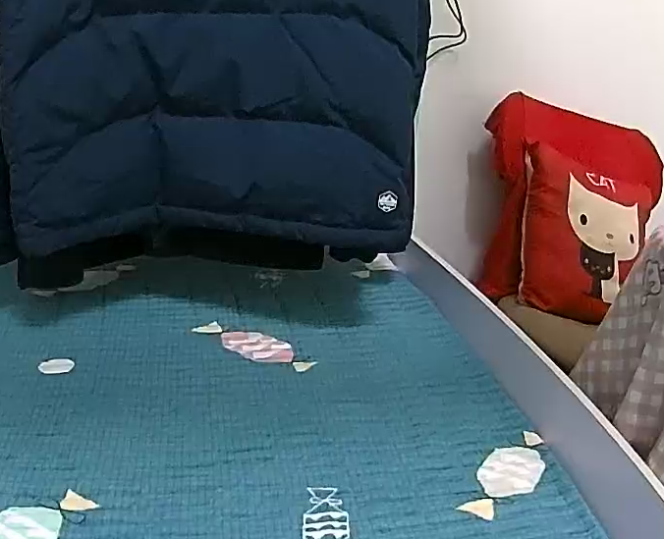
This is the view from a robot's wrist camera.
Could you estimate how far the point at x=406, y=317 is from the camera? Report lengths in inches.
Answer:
36.5in
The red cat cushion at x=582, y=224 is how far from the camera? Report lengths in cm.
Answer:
112.3cm
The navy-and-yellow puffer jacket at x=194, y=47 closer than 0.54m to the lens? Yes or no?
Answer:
no
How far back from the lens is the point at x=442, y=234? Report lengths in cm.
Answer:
129.5cm
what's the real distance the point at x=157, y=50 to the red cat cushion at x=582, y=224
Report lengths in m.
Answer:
0.835m
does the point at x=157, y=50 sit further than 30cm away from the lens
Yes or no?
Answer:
yes
